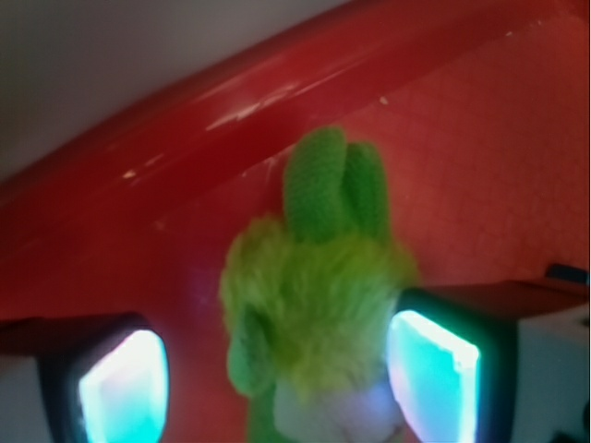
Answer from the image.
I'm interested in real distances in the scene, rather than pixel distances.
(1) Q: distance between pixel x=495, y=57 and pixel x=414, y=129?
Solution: Approx. 3.6 cm
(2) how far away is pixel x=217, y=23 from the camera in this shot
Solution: Approx. 7.6 cm
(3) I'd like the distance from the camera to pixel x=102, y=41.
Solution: Approx. 7.2 cm
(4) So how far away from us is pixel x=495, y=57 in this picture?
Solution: Approx. 8.3 cm
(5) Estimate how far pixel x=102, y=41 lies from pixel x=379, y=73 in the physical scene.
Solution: Approx. 7.0 cm
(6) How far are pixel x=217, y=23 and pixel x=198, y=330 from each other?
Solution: Approx. 8.0 cm
